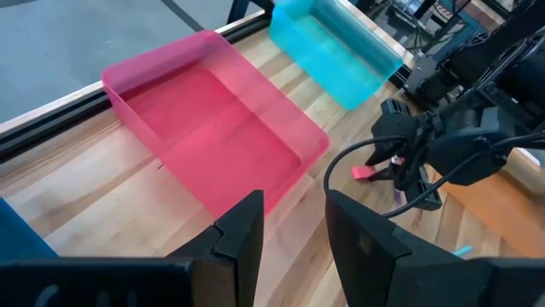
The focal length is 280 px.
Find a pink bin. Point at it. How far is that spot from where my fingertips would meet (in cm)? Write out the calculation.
Where the fingertips would meet: at (300, 204), depth: about 11.0 cm
Pink bin: at (235, 140), depth: about 41.6 cm
Forward = object depth - fingertip depth = 41.6 - 11.0 = 30.6 cm
Right of the fingertips: about -6.9 cm
Down from the fingertips: about -4.3 cm
Distance = sqrt(forward^2 + right^2 + down^2) = sqrt(30.6^2 + (-6.9)^2 + (-4.3)^2) = 31.7 cm
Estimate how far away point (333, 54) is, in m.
0.617
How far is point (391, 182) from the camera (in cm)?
49.5
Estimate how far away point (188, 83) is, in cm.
43.3
